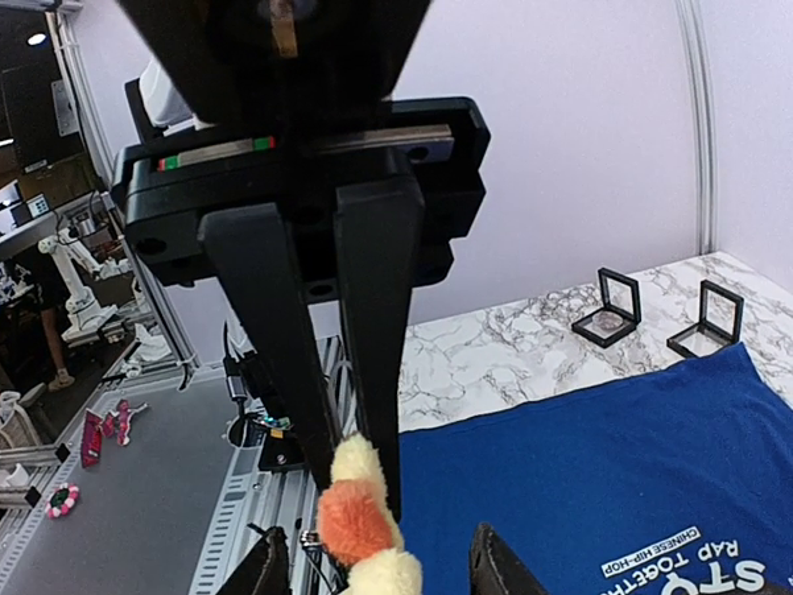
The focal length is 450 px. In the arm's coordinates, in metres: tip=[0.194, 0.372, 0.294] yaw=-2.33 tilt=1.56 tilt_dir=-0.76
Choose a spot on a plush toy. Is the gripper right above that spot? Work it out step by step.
Plush toy: pixel (358, 528)
Spot straight below the gripper: (377, 547)
Error right in the picture ≈ 0.003 m
Error up in the picture ≈ -0.011 m, after correcting for the viewing angle (in raw pixels, the point is above the landing spot)
Picture right, in the arm's axes = (cos(yaw), sin(yaw)) = (cos(-2.33), sin(-2.33)) = (-0.688, -0.725)
Picture up, in the arm's axes = (-sin(yaw), cos(yaw)) = (0.725, -0.688)
Move = error right × picture right + error up × picture up = 0.003 × (-0.688, -0.725) + (-0.011) × (0.725, -0.688) = (-0.010, 0.005) m
Goal = tip + move = (0.194, 0.372) + (-0.010, 0.005) = (0.184, 0.377) m
Length of the move = √((-0.010)² + 0.005²) = 0.011 m
Lined up (within 0.02 m)? 0.011 < 0.02, so yes
